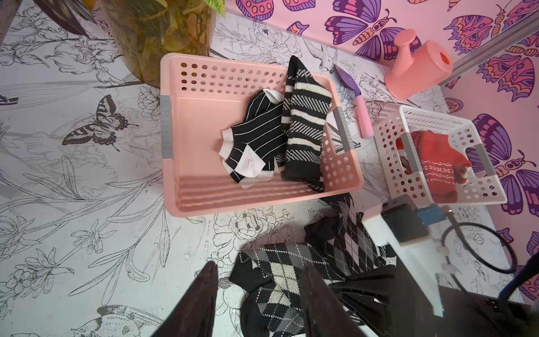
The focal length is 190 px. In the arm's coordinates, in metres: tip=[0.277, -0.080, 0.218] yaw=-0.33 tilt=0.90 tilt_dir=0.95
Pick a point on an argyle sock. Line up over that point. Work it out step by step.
Argyle sock: pixel (307, 98)
Spot straight below the gripper: (211, 254)
Error right in the image ≈ 0.134 m
Error up in the image ≈ 0.237 m
Image right, in the arm's axes = (cos(yaw), sin(yaw)) = (cos(-0.33), sin(-0.33)) = (0.946, -0.324)
Image up, in the arm's axes = (-sin(yaw), cos(yaw)) = (0.324, 0.946)
Move = error right × image right + error up × image up = 0.134 × (0.946, -0.324) + 0.237 × (0.324, 0.946) = (0.204, 0.181) m
Target = tip + move = (0.277, -0.080) + (0.204, 0.181) = (0.481, 0.101) m
Distance to move = √(0.204² + 0.181²) = 0.273 m
Lined up already (within 0.02 m)? 0.273 ≥ 0.02, so no
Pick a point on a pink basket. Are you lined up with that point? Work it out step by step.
Pink basket: pixel (208, 88)
Spot straight below the gripper: (211, 254)
Error right in the image ≈ -0.032 m
Error up in the image ≈ 0.246 m
Image right, in the arm's axes = (cos(yaw), sin(yaw)) = (cos(-0.33), sin(-0.33)) = (0.946, -0.324)
Image up, in the arm's axes = (-sin(yaw), cos(yaw)) = (0.324, 0.946)
Move = error right × image right + error up × image up = -0.032 × (0.946, -0.324) + 0.246 × (0.324, 0.946) = (0.049, 0.243) m
Target = tip + move = (0.277, -0.080) + (0.049, 0.243) = (0.326, 0.163) m
Distance to move = √(0.049² + 0.243²) = 0.248 m
Lined up (within 0.02 m)? 0.248 ≥ 0.02, so no
